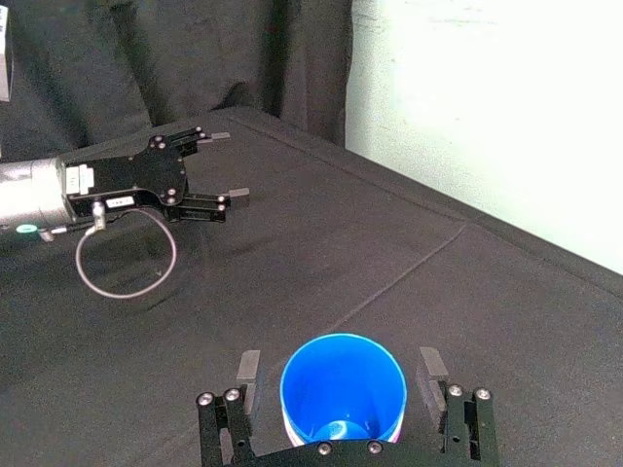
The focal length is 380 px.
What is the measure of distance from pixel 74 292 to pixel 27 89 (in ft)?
1.412

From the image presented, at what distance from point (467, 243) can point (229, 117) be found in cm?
54.7

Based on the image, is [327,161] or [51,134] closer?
[327,161]

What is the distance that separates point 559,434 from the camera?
27.0cm

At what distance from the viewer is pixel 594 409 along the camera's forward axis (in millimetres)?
284

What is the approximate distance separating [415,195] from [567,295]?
0.219 m

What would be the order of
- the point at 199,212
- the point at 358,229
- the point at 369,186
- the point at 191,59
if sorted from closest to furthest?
the point at 199,212 → the point at 358,229 → the point at 369,186 → the point at 191,59

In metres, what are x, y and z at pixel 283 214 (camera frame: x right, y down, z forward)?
(-0.041, -0.033, 0.499)

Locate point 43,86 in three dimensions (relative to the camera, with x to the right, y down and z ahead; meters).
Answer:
(-0.450, -0.255, 0.628)

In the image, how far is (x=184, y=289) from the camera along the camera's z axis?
15.68 inches

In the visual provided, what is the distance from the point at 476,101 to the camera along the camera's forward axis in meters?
0.705

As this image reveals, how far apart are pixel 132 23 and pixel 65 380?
608mm

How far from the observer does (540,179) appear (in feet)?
2.199

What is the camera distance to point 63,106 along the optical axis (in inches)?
25.88

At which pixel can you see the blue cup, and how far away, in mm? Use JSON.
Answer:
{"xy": [343, 390], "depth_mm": 244}

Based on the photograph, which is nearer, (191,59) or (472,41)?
(472,41)

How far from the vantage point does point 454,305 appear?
1.207 ft

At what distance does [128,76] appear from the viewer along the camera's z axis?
0.688 metres
